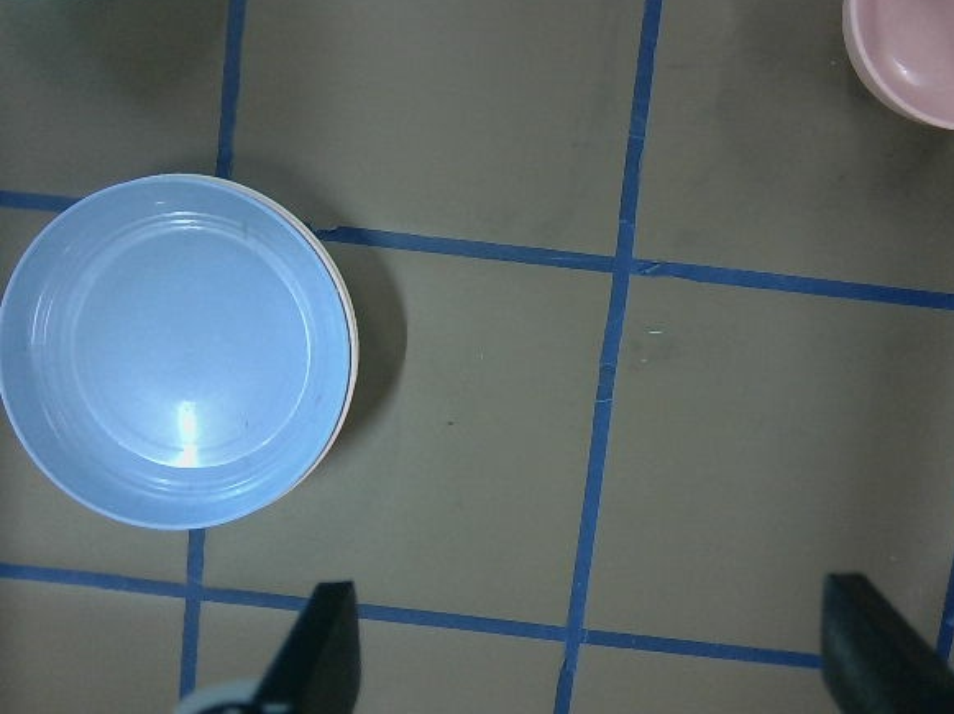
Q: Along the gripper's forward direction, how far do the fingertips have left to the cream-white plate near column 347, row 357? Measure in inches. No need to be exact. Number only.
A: 11
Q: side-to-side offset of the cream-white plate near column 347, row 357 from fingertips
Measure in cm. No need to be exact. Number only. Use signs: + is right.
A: -12
